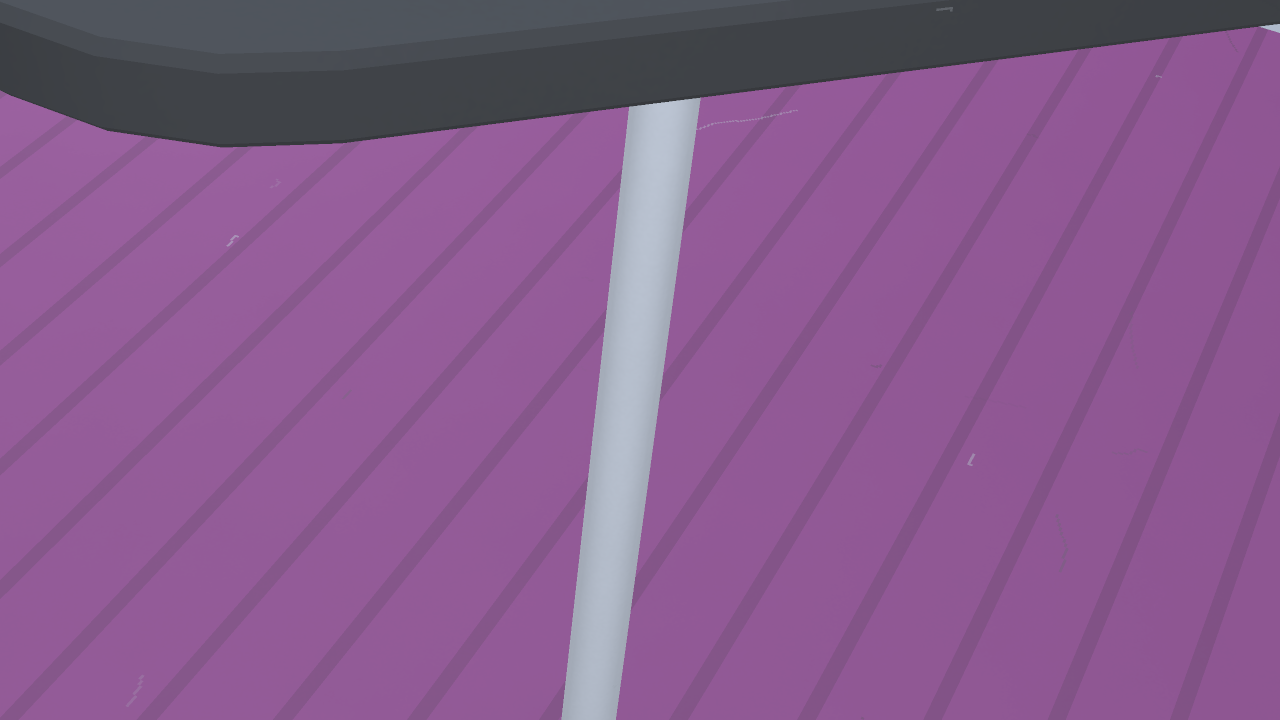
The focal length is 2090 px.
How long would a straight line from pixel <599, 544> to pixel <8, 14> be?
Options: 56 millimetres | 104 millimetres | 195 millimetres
195 millimetres
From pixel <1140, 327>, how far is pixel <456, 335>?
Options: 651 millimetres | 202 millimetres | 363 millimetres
202 millimetres
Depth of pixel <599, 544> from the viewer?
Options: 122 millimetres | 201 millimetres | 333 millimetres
333 millimetres
